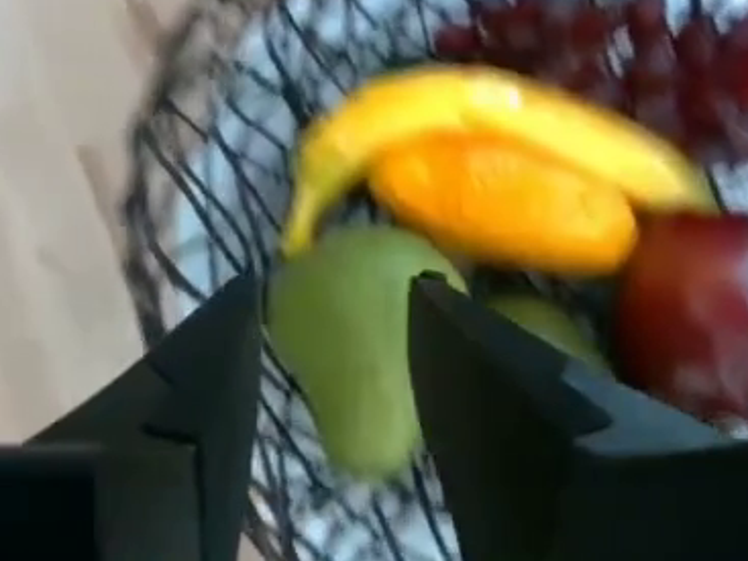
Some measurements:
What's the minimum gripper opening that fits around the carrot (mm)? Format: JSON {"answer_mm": 48}
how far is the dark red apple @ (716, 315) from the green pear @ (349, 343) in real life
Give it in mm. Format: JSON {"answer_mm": 140}
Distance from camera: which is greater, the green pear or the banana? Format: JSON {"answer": "banana"}
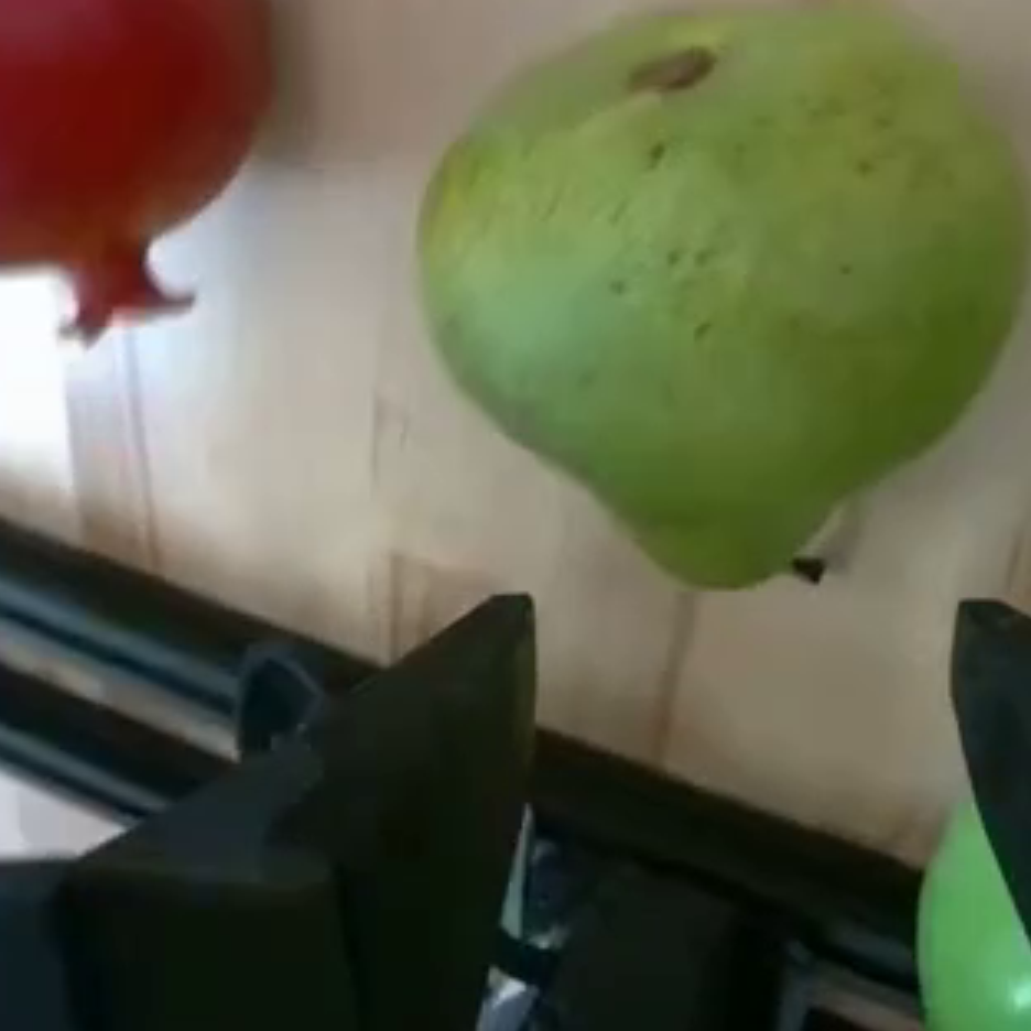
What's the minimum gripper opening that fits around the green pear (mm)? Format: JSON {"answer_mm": 65}
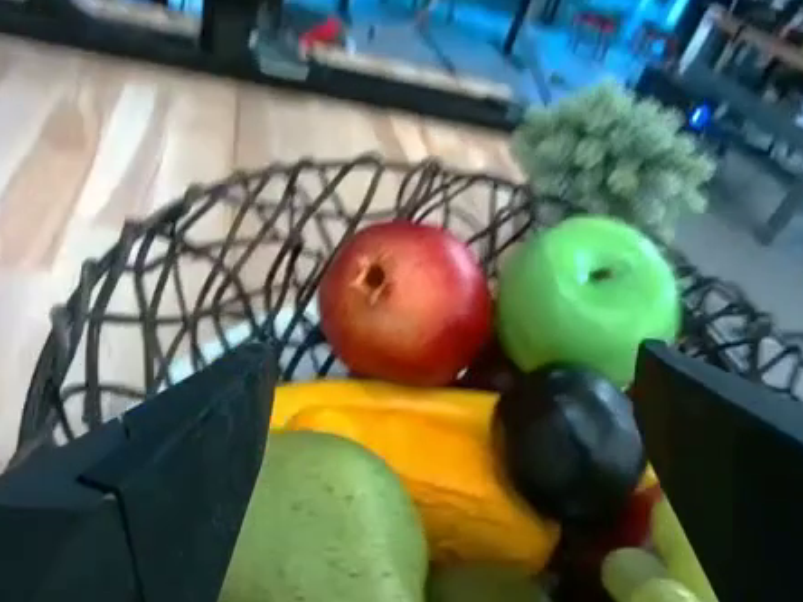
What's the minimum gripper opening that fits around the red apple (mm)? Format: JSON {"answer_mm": 78}
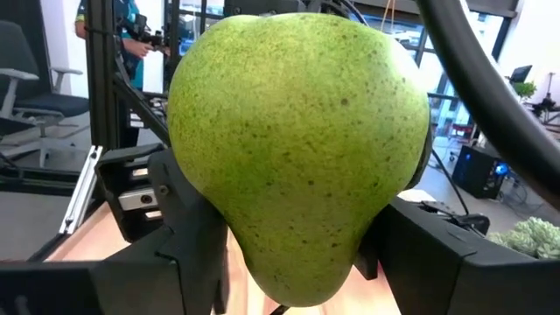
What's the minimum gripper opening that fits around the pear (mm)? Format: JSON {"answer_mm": 71}
